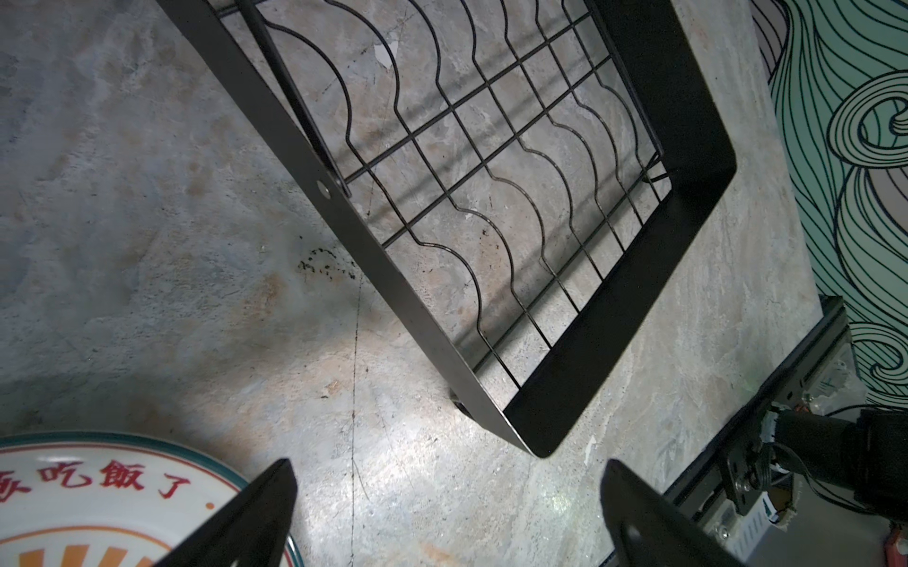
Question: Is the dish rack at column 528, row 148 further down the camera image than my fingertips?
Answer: No.

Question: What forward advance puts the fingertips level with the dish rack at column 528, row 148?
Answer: About 19.2 cm.

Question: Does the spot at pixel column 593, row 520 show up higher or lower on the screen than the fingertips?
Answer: Lower.

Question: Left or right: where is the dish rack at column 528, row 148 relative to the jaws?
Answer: Right.

